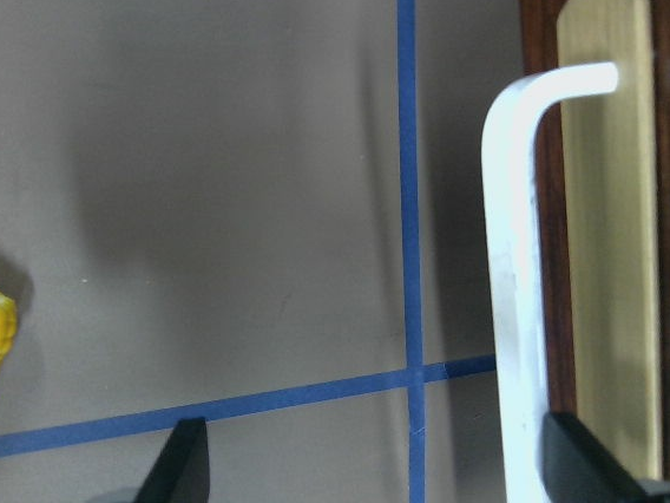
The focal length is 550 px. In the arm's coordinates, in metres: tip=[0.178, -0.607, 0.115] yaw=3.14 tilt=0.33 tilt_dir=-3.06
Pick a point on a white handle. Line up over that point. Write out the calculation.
White handle: at (514, 116)
Spot straight below the gripper: (276, 326)
Offset right in the image ≈ 0.025 m
Offset up in the image ≈ 0.086 m
Image right, in the arm's axes = (cos(yaw), sin(yaw)) = (cos(3.14), sin(3.14)) = (-1.000, 0.002)
Image up, in the arm's axes = (-sin(yaw), cos(yaw)) = (-0.002, -1.000)
Move = offset right * image right + offset up * image up = 0.025 * (-1.000, 0.002) + 0.086 * (-0.002, -1.000) = (-0.025, -0.086) m
Target = tip + move = (0.178, -0.607) + (-0.025, -0.086) = (0.153, -0.693) m
Length of the move = sqrt((-0.025)^2 + (-0.086)^2) = 0.090 m
Already lined up (within 0.02 m)? 0.090 >= 0.02, so no
